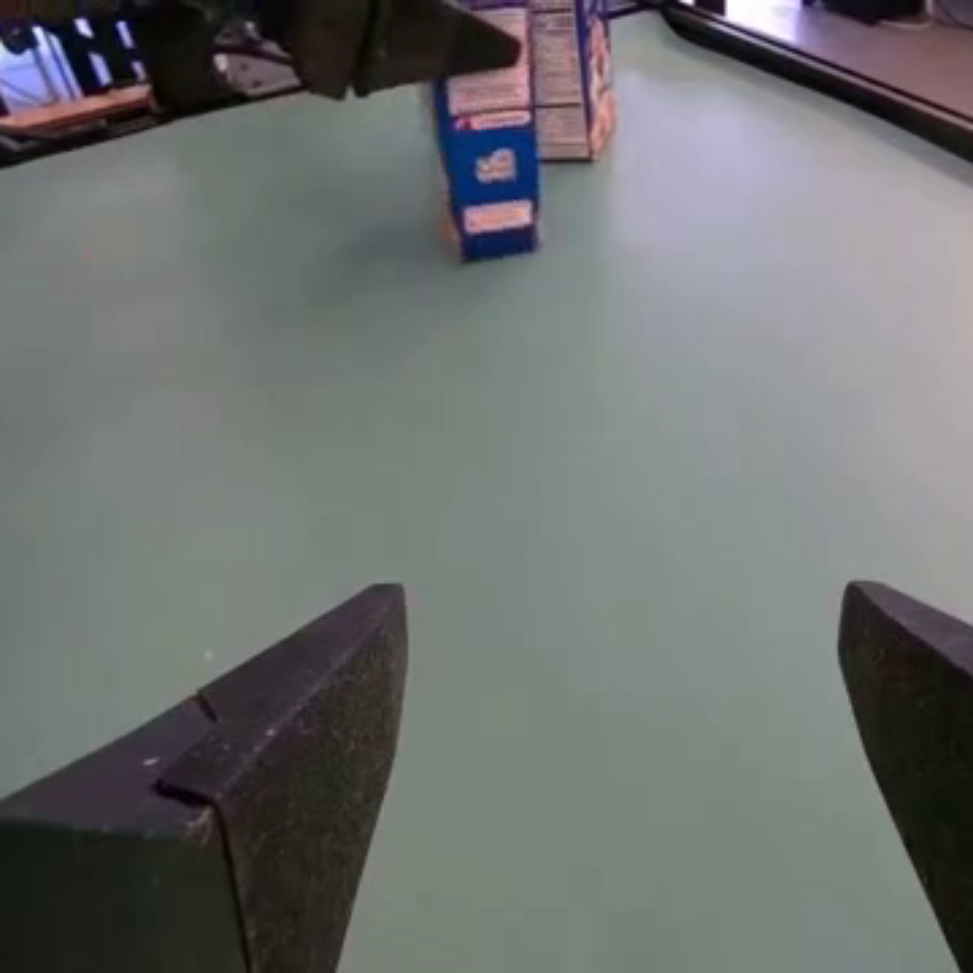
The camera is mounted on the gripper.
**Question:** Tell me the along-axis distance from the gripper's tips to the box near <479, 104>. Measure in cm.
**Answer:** 34.8 centimeters.

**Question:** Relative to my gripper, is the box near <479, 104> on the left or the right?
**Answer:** Left.

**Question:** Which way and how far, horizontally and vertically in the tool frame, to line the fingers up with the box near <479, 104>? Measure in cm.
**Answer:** 4.9 centimeters to the left; 7.5 centimeters up.

